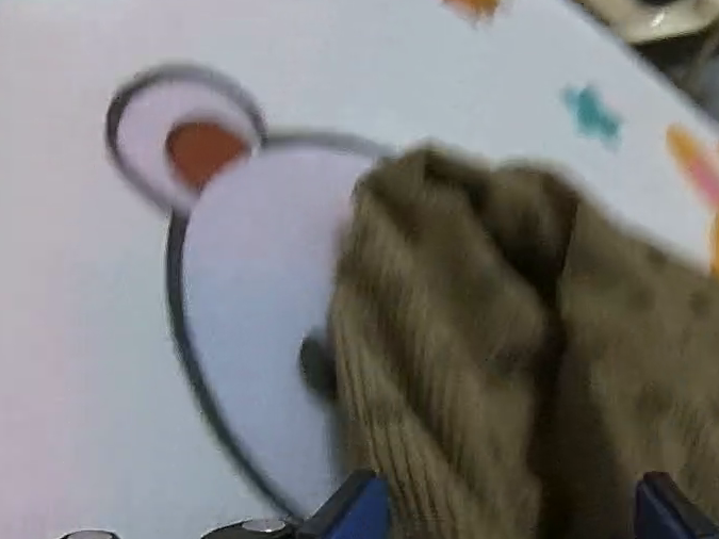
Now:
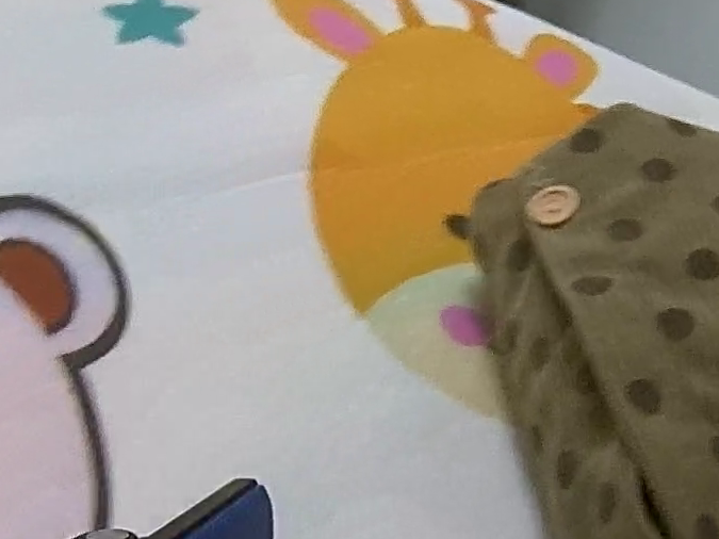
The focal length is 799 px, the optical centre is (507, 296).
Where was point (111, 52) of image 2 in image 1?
[568, 134]
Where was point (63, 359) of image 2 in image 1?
hidden
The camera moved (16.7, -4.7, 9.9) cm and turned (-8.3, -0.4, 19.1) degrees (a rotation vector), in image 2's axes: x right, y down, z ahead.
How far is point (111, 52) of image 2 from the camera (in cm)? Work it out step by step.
Match in image 1: (568, 134)
Lens distortion: too large to triangulate
Depth ≈ 29.7 cm
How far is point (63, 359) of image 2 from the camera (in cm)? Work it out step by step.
Match in image 1: hidden, so can't triangulate
Depth ≈ 19.6 cm
